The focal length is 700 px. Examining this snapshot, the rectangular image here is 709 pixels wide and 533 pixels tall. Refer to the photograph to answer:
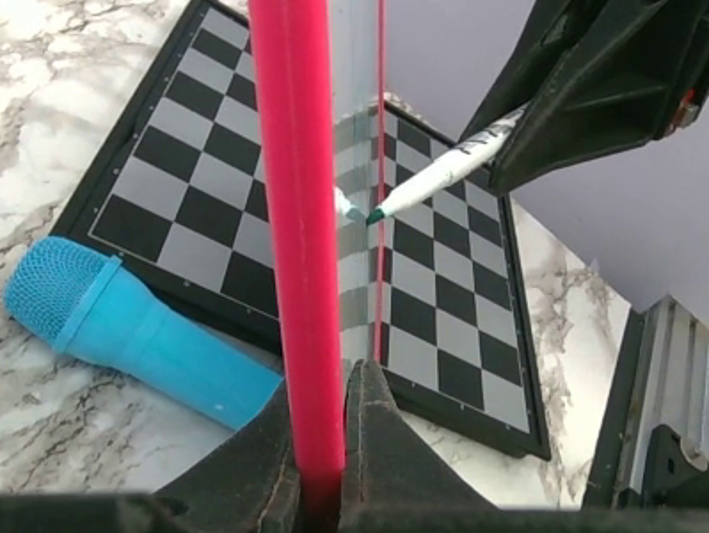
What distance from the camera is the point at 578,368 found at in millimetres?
558

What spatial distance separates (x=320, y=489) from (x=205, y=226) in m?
0.329

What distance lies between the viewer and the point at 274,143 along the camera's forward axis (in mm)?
67

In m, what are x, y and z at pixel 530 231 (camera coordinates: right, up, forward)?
(0.168, 0.033, 0.665)

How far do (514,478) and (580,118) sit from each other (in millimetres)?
262

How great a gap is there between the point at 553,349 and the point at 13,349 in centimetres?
39.7

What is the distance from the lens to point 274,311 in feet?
1.277

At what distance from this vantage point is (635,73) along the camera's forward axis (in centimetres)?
25.2

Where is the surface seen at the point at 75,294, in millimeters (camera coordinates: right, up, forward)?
(-118, -12, 295)

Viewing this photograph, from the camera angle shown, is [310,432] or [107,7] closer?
[310,432]

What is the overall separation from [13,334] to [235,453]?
26.3 cm

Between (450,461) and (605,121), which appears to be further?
(450,461)

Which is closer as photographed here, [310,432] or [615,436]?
[310,432]

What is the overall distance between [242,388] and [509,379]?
0.207m

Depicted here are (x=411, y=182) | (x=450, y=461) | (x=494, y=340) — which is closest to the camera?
(x=411, y=182)

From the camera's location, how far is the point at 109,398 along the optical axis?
320 millimetres

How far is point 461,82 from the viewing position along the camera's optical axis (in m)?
0.714

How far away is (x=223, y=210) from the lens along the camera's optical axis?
1.365 feet

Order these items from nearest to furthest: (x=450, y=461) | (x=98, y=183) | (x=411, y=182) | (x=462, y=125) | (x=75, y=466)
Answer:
(x=411, y=182), (x=75, y=466), (x=98, y=183), (x=450, y=461), (x=462, y=125)

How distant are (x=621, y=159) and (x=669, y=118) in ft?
1.427

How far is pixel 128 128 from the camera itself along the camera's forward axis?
41.8 cm

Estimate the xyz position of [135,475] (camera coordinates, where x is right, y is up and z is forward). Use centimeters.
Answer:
(-9.6, -9.2, 30.4)

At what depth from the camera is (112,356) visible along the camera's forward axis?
0.307 metres
